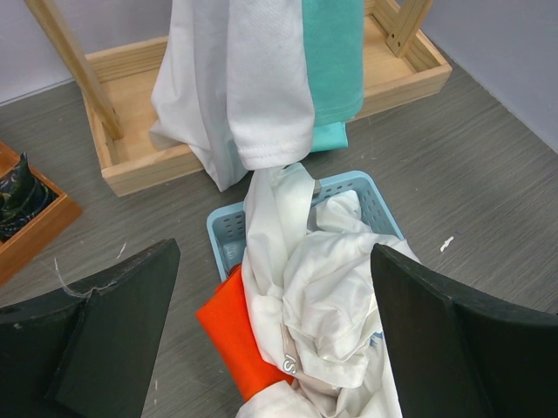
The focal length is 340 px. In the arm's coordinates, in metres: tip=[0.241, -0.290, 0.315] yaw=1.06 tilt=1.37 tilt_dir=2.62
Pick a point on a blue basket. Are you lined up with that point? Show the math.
Blue basket: at (225, 221)
Going straight down, the gripper lands at: (263, 323)
Offset right in the image ≈ -0.047 m
Offset up in the image ≈ 0.121 m
Image right, in the arm's axes = (cos(yaw), sin(yaw)) = (cos(1.06), sin(1.06)) = (0.489, 0.872)
Image up, in the arm's axes = (-sin(yaw), cos(yaw)) = (-0.872, 0.489)
Move = offset right × image right + offset up × image up = -0.047 × (0.489, 0.872) + 0.121 × (-0.872, 0.489) = (-0.128, 0.018) m
Goal = tip + move = (0.241, -0.290) + (-0.128, 0.018) = (0.113, -0.272) m
Length of the move = √((-0.128)² + 0.018²) = 0.129 m
Lined up (within 0.02 m)? 0.129 ≥ 0.02, so no
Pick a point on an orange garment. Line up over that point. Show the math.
Orange garment: at (223, 318)
Going straight down, the gripper lands at: (263, 323)
Offset right in the image ≈ -0.038 m
Offset up in the image ≈ 0.004 m
Image right, in the arm's axes = (cos(yaw), sin(yaw)) = (cos(1.06), sin(1.06)) = (0.489, 0.872)
Image up, in the arm's axes = (-sin(yaw), cos(yaw)) = (-0.872, 0.489)
Move = offset right × image right + offset up × image up = -0.038 × (0.489, 0.872) + 0.004 × (-0.872, 0.489) = (-0.022, -0.031) m
Goal = tip + move = (0.241, -0.290) + (-0.022, -0.031) = (0.219, -0.321) m
Length of the move = √((-0.022)² + (-0.031)²) = 0.038 m
Lined up to begin with (within 0.02 m)? 0.038 ≥ 0.02, so no
